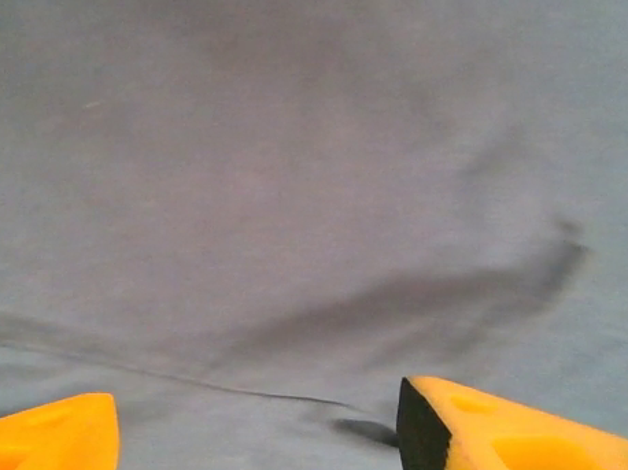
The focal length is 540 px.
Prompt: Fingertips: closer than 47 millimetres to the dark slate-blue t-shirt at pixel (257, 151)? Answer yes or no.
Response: no

